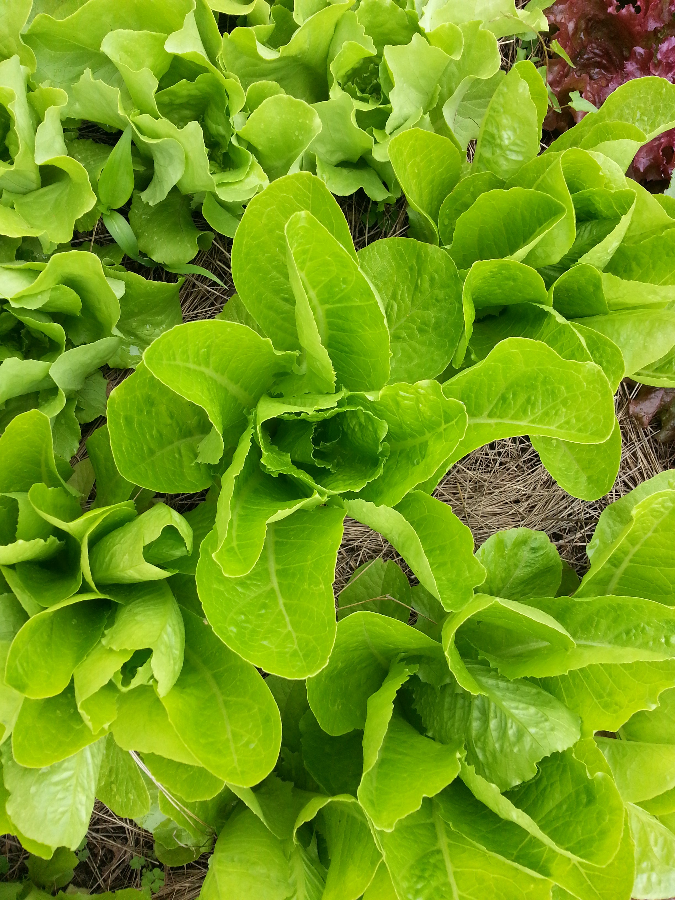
- Width of the lettuce rosette at (327,418) please. Round it. Tell me briefly.
- About 23 cm, judging by the image.
- For this image, determine the depth of the lettuce rosette at (327,418). Round it. Tell me briefly.
- 57 cm from the camera.
